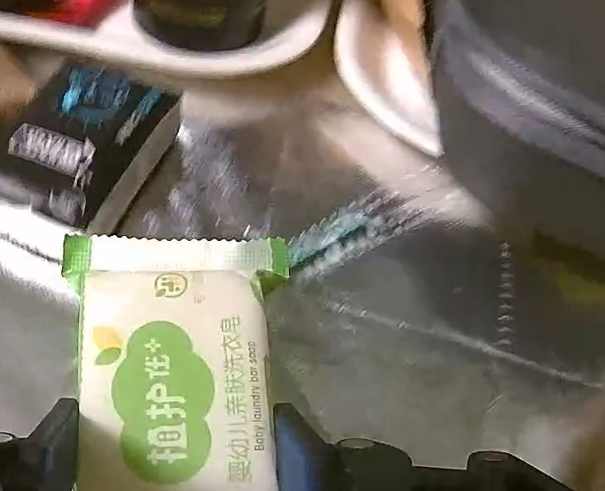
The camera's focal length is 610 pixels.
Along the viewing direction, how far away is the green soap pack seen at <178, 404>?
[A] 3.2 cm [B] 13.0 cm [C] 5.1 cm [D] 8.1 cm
[B]
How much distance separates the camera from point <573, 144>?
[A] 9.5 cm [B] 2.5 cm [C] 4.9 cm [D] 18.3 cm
[D]
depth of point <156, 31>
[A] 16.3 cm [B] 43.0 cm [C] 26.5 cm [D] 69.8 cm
[C]
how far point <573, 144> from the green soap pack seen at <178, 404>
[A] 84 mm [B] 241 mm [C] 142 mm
[C]
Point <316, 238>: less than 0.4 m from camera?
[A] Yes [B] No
[A]
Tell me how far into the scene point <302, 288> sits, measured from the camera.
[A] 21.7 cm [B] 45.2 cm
[A]
